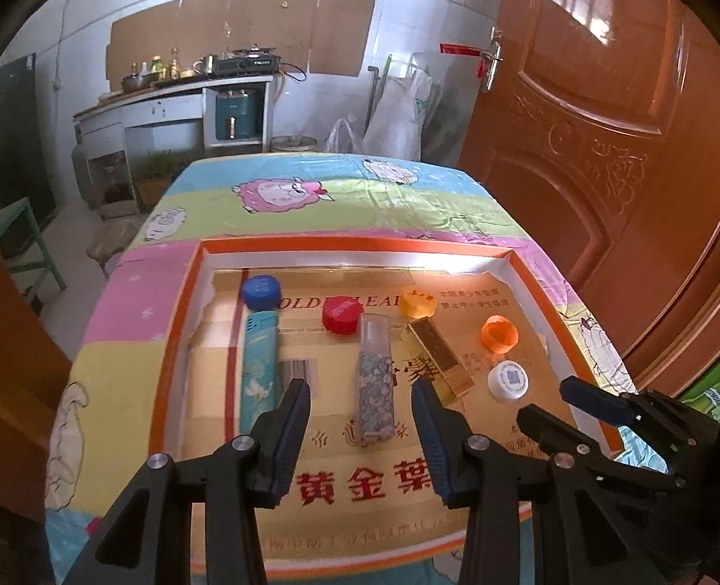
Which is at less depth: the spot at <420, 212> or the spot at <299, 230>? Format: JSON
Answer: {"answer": "spot at <299, 230>"}
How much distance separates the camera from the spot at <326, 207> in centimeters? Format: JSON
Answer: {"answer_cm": 34.6}
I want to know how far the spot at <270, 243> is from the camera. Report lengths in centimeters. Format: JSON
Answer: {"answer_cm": 23.4}
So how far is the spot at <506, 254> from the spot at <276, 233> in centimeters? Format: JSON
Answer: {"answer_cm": 24.0}
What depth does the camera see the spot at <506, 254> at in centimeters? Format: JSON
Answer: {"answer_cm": 28.1}
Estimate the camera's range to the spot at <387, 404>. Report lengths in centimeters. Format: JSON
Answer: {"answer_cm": 15.3}
